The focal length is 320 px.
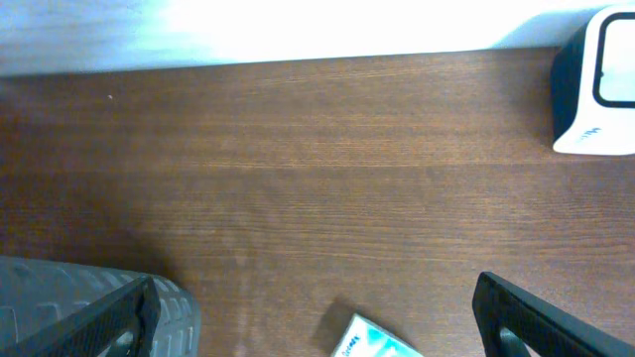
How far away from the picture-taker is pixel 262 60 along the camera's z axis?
0.431 meters

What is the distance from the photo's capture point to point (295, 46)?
403mm

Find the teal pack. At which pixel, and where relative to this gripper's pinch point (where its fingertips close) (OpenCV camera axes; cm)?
(372, 340), offset (5.1, 11.6, 20.2)

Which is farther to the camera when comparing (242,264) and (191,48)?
(191,48)

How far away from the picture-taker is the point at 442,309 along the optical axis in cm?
32.4

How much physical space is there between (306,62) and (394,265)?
0.275m

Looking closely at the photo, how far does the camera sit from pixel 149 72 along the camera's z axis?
449 mm

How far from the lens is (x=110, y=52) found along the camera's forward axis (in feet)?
1.397

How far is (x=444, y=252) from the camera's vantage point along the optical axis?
1.112 feet

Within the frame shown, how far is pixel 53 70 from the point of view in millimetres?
466

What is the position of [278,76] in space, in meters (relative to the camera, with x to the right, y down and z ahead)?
(-0.053, -0.135, 0.422)

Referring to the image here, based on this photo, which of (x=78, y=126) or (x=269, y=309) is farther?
(x=78, y=126)

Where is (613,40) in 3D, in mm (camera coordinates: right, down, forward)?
(271, -128, 293)

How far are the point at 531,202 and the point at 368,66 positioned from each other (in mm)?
245

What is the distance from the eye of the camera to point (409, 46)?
1.301 ft

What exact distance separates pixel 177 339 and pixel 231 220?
0.438 ft

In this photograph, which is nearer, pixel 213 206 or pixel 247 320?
pixel 247 320

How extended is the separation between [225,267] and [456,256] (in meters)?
0.251
